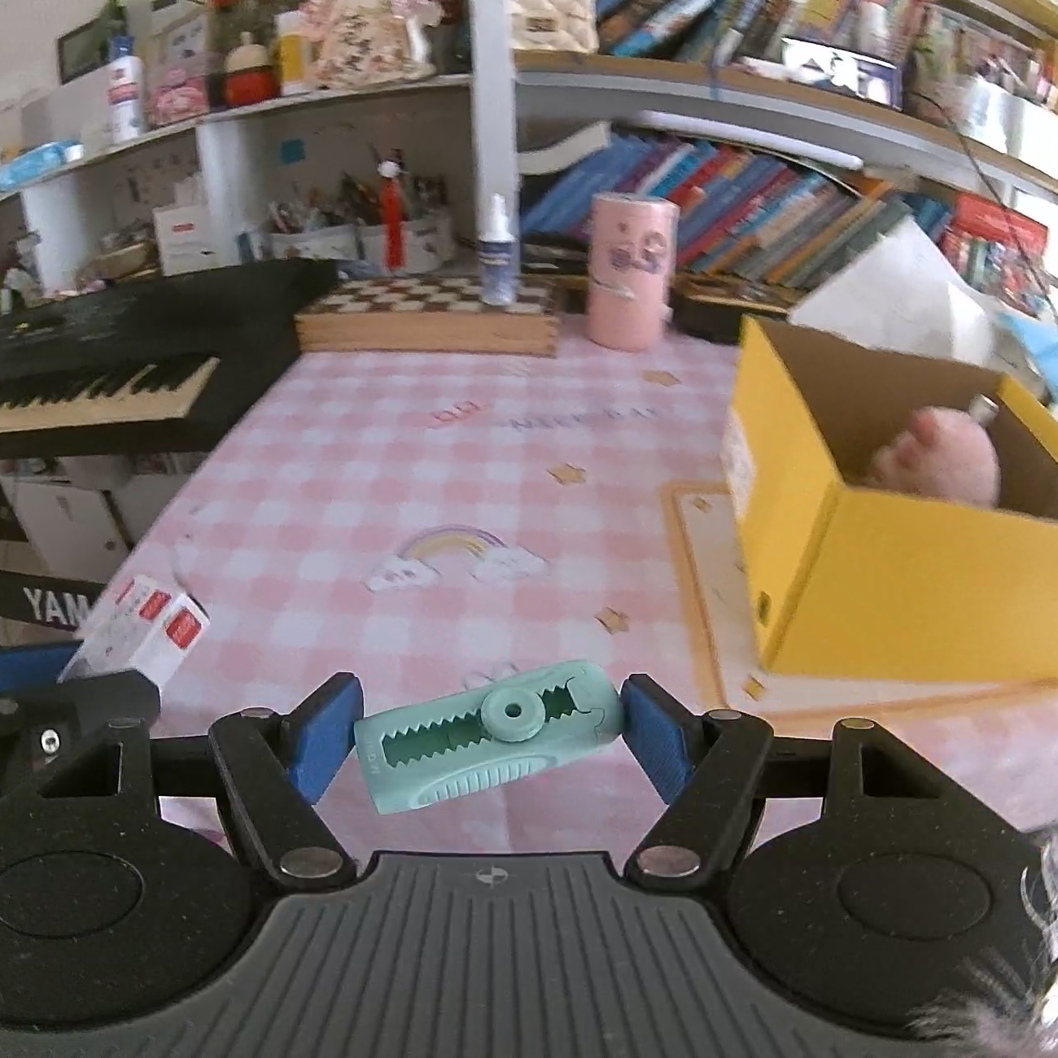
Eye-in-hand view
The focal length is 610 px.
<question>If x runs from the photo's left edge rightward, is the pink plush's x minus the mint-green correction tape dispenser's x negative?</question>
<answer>no</answer>
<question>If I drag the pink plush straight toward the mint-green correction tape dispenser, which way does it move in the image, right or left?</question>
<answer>left</answer>
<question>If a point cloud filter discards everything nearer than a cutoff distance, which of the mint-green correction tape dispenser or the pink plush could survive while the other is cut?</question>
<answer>the pink plush</answer>
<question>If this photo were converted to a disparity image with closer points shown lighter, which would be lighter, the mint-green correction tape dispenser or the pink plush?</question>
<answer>the mint-green correction tape dispenser</answer>
